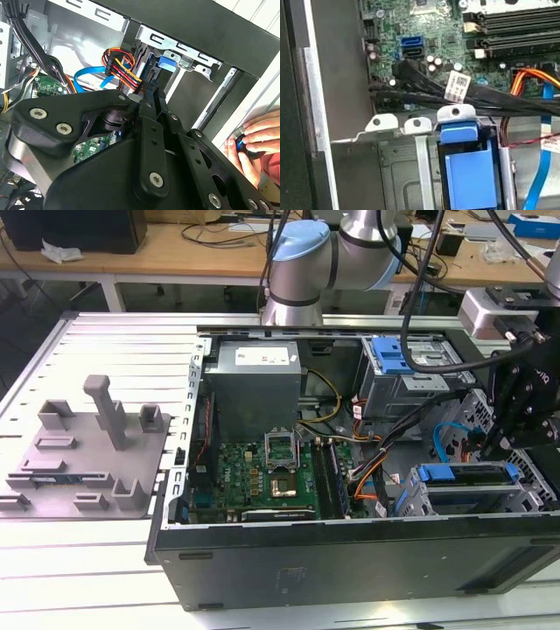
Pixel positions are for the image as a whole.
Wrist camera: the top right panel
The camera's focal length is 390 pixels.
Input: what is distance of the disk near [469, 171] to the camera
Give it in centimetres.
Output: In this image, the depth of the disk near [469, 171] is roughly 17.3 cm.
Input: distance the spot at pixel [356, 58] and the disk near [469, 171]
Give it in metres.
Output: The distance from the spot at pixel [356, 58] to the disk near [469, 171] is 0.156 m.
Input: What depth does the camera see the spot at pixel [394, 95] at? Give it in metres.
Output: The spot at pixel [394, 95] lies at roughly 0.277 m from the camera.
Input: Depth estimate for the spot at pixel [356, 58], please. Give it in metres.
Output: The spot at pixel [356, 58] appears at a camera distance of 0.299 m.
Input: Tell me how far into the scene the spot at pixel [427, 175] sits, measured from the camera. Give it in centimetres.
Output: The camera is separated from the spot at pixel [427, 175] by 17.9 cm.
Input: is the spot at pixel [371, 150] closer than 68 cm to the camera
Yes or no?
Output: yes
